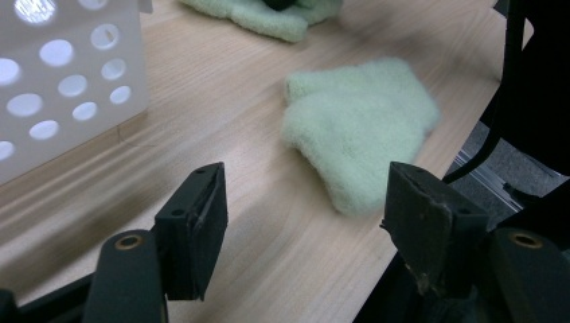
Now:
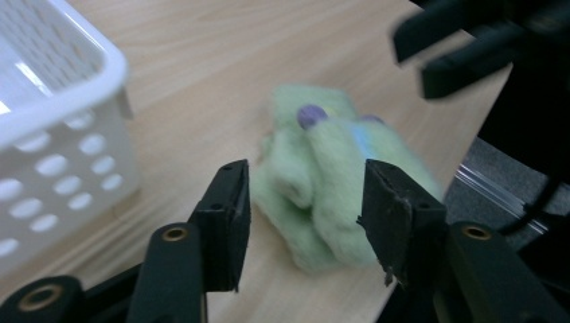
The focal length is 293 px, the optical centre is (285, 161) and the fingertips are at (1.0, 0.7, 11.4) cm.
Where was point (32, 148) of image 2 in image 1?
[35, 24]
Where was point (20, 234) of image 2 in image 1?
[18, 138]
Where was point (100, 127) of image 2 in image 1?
[115, 16]
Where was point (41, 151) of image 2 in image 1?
[44, 31]
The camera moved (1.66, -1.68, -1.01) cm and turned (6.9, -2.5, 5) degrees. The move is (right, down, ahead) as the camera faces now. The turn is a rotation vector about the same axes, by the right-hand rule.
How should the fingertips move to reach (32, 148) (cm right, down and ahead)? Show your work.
In image 1: (35, 24)
Lens distortion: small
Without the rotation = (35, 24) rotated by (-6.9, 2.5, -5) degrees = (57, 88)
Disparity in y = 88 − 148 = -60 px
Pixels from centre = 88 − 161 = -73 px
Depth = (focal length × move down − pixels from centre × move ahead) / disparity = (293 × (-1.68) − (-73) × (-1.01)) / (-60) = (-492.24 − 73.73) / (-60) = -565.97 / (-60) = 9.4 cm
Right of the camera = (x − centre x) × depth / focal length = (32 − 285) × 9.4 / 293 = -8.1 cm
Down from the camera = (y − centre y) × depth / focal length = (148 − 161) × 9.4 / 293 = -0.4 cm
Offset = (right, down, depth) − fingertips = (-8.1, -0.4, 9.4) − (1.0, 0.7, 11.4) = (-9.1, -1.1, -2.0) cm
Would the fingertips close on that exact spot? no
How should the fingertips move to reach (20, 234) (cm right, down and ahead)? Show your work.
In image 1: (18, 138)
Lens distortion: small
Without the rotation = (18, 138) rotated by (-6.9, 2.5, -5) degrees = (40, 195)
Disparity in y = 195 − 234 = -39 px
Pixels from centre = 195 − 161 = 34 px
Depth = (focal length × move down − pixels from centre × move ahead) / disparity = (293 × (-1.68) − 34 × (-1.01)) / (-39) = (-492.24 − (-34.34)) / (-39) = -457.9 / (-39) = 11.7 cm
Right of the camera = (x − centre x) × depth / focal length = (20 − 285) × 11.7 / 293 = -10.6 cm
Down from the camera = (y − centre y) × depth / focal length = (234 − 161) × 11.7 / 293 = 2.9 cm
Offset = (right, down, depth) − fingertips = (-10.6, 2.9, 11.7) − (1.0, 0.7, 11.4) = (-11.6, 2.2, 0.3) cm
Would the fingertips close on that exact spot? no
